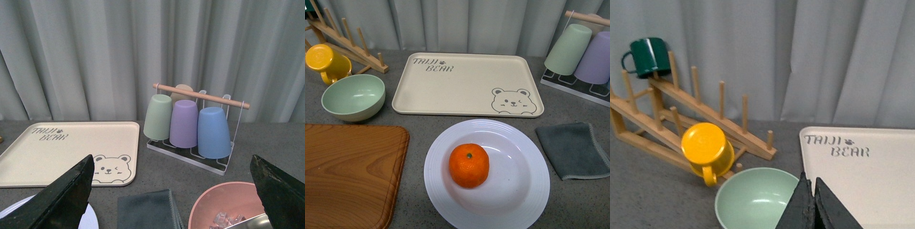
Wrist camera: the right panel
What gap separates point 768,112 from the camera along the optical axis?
0.674 m

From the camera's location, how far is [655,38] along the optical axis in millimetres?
603

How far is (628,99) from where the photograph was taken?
0.563m

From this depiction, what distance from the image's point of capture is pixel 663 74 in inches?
24.74

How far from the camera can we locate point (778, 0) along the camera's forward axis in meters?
0.566

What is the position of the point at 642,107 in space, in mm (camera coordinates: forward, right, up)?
(621, -253, 14)

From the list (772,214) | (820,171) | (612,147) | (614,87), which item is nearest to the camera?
(772,214)

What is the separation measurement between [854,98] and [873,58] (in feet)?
0.322

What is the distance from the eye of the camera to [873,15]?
542 mm

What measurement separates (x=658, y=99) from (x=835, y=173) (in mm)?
415

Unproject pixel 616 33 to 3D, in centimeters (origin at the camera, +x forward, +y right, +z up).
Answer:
(61.2, -29.6, 16.3)

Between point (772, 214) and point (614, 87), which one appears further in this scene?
point (614, 87)

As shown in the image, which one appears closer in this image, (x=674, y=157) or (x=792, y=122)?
(x=674, y=157)

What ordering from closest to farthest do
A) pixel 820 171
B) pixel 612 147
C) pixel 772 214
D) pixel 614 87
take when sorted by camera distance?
pixel 772 214
pixel 820 171
pixel 612 147
pixel 614 87

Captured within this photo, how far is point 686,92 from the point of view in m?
0.656

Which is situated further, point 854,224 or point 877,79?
point 877,79

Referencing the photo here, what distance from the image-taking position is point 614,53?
62.9cm

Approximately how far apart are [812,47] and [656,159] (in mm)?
378

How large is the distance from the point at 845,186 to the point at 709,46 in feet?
1.274

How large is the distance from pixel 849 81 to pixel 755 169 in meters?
0.306

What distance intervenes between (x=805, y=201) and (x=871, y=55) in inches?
22.30

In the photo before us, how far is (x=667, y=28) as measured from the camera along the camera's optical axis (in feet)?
1.977

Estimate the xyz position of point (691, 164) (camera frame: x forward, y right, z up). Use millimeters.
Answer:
(439, -107, -77)
